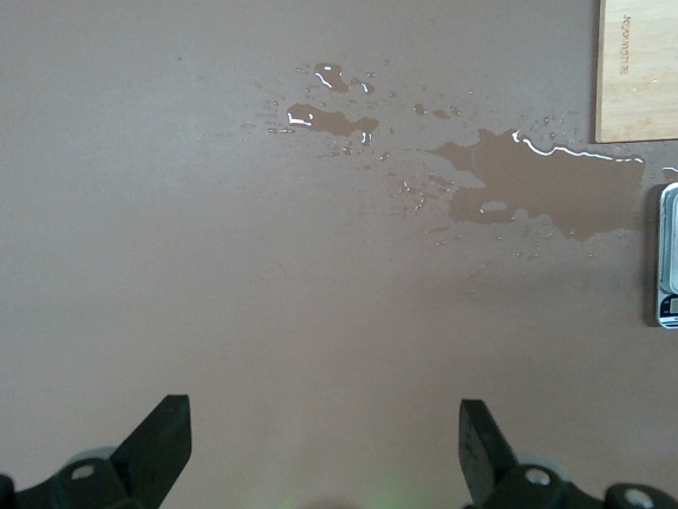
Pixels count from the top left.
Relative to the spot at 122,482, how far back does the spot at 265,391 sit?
Roughly 57.7 centimetres.
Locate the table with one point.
324,437
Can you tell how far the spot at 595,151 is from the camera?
Roughly 60.0 centimetres.
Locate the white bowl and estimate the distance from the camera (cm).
Not in frame.
